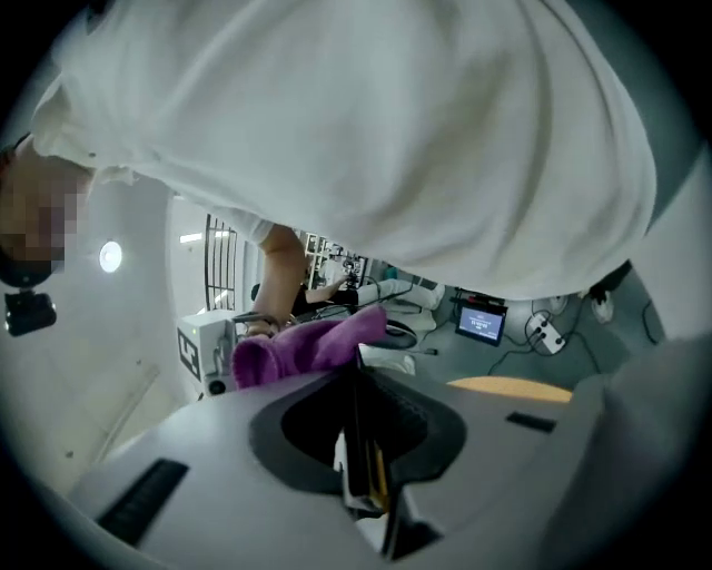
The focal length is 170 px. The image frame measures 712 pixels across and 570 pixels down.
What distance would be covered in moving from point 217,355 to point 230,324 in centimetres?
3.5

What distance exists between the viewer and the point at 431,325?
1.506 meters

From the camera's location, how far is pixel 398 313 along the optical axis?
1537mm

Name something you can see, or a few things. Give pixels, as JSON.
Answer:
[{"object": "calculator", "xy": [361, 462]}]

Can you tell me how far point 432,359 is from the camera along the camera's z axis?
57.20 inches

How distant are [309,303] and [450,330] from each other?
4.016 feet

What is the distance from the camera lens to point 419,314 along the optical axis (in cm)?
155.5

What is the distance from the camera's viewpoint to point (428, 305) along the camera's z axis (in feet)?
4.970

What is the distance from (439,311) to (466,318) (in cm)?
128.0

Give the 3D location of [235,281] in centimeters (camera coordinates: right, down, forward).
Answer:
(-270.1, -9.7, 338.5)

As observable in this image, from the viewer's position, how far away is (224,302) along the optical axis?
12.166 ft

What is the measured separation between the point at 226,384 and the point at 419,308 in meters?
1.687

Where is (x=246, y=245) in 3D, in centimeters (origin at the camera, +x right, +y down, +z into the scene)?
(-236.5, -88.5, 330.3)

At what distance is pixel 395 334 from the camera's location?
121.4cm

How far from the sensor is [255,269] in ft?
11.351

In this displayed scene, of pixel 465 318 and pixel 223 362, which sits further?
pixel 465 318
